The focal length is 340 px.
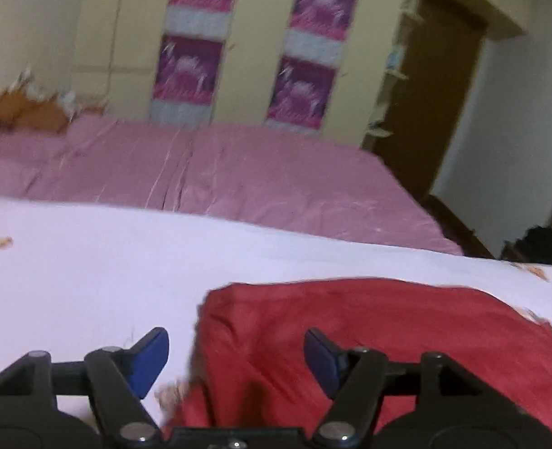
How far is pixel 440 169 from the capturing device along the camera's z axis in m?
3.30

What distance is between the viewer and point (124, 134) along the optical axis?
4.465ft

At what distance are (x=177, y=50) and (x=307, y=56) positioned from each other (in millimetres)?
837

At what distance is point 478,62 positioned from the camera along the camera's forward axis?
2.65 meters

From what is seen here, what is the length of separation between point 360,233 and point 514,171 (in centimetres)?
237.9

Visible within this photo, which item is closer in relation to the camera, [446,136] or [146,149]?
[146,149]

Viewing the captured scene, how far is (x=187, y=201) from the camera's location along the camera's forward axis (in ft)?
2.90

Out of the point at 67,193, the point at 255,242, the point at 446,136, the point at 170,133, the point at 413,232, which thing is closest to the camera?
the point at 255,242

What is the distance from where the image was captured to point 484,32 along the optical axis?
247.2cm

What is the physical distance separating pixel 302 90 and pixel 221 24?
698 millimetres

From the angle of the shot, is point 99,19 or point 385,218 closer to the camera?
point 385,218

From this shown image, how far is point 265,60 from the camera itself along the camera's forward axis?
6.617ft

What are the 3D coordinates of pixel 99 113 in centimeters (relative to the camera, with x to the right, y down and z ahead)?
(-103.8, -70.0, 175.1)

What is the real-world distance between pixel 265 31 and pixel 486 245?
2.60 metres

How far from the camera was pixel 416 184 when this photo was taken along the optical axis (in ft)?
10.98

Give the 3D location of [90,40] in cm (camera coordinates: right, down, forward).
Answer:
(-115.5, -124.4, 170.9)

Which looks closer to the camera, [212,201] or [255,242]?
[255,242]

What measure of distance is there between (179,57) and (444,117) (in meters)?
2.52

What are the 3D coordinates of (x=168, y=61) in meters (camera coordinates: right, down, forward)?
(-0.662, -1.071, 1.910)

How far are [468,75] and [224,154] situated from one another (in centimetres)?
286.4

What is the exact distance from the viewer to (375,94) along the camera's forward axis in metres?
2.25

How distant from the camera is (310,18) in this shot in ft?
6.21

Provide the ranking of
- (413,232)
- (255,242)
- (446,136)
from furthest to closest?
(446,136) → (413,232) → (255,242)
